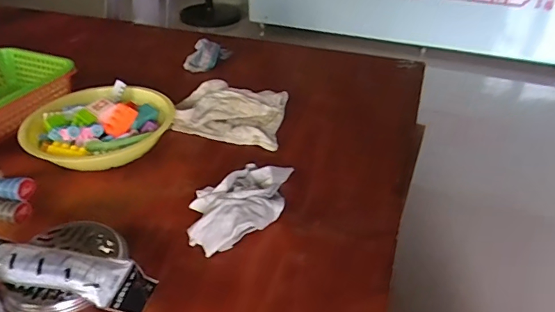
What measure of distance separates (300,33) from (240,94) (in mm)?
1606

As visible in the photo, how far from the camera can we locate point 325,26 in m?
2.62

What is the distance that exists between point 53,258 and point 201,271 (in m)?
0.18

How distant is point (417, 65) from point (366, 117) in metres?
0.18

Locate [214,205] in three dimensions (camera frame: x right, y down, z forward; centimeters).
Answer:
(-8.8, 6.9, 60.3)

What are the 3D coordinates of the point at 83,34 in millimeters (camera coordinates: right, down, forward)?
(-603, -376, 1336)

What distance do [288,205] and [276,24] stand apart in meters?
2.14

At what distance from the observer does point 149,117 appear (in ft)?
2.65

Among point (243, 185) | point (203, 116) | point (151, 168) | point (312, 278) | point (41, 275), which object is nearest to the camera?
point (41, 275)

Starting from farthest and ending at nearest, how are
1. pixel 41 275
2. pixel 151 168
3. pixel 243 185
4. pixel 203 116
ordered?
pixel 203 116 > pixel 151 168 > pixel 243 185 > pixel 41 275

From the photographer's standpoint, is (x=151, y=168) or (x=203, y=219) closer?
(x=203, y=219)

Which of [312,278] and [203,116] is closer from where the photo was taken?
[312,278]

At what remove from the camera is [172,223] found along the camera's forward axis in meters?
0.63

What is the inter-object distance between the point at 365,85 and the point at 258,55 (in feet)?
0.98

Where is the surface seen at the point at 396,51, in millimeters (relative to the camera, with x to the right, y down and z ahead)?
(682, -602, 2476)

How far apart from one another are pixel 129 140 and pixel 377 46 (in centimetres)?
207.6

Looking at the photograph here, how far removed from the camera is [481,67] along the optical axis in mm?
2335

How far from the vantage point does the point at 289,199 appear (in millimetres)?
665

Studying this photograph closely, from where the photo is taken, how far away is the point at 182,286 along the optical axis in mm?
538

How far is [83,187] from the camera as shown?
69.0 cm

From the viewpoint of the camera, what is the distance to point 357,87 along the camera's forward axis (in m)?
1.11

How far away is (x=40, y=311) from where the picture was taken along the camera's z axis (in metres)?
0.48

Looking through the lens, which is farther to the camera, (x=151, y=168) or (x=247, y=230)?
(x=151, y=168)
